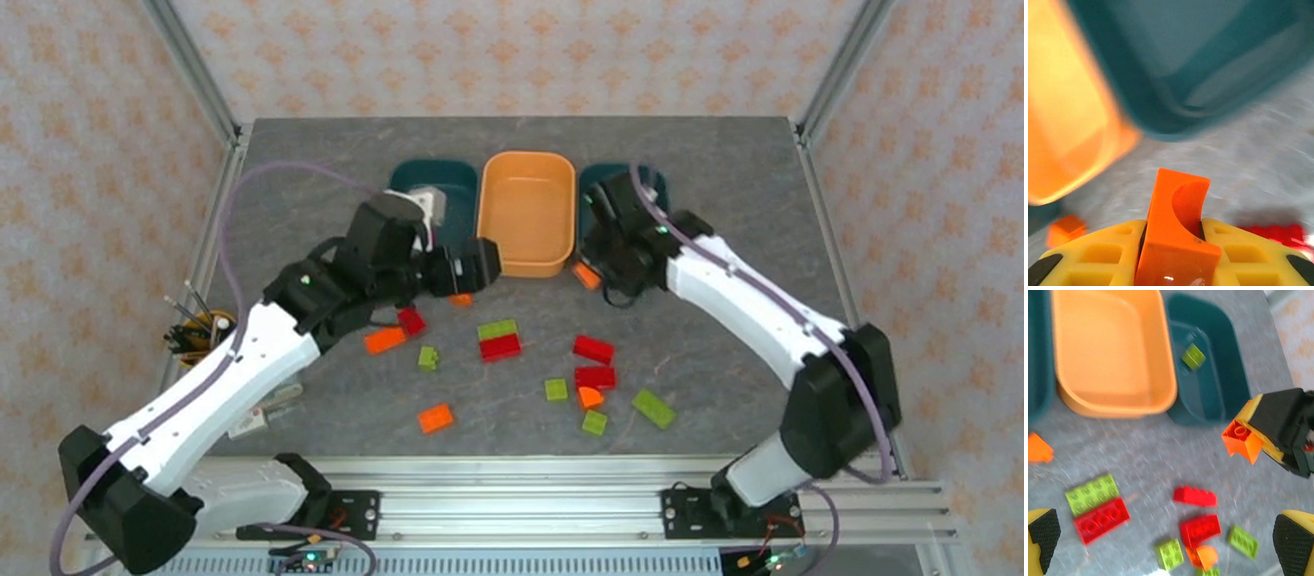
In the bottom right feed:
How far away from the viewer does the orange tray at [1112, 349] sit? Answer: 38.3 centimeters
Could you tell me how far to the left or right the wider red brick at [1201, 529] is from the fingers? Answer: 5.5 centimeters to the right
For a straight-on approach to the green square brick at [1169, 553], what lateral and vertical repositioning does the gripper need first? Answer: 0.5 centimeters to the right, then 22.1 centimeters down
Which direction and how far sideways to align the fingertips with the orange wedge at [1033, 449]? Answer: 15.1 centimeters to the left
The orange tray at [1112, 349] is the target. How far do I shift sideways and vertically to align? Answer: 9.0 centimeters to the left, then 3.0 centimeters up
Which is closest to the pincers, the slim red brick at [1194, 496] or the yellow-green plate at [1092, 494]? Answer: the yellow-green plate
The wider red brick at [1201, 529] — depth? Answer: 36.4 centimeters
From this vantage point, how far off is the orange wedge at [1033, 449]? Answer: 26.3 centimeters
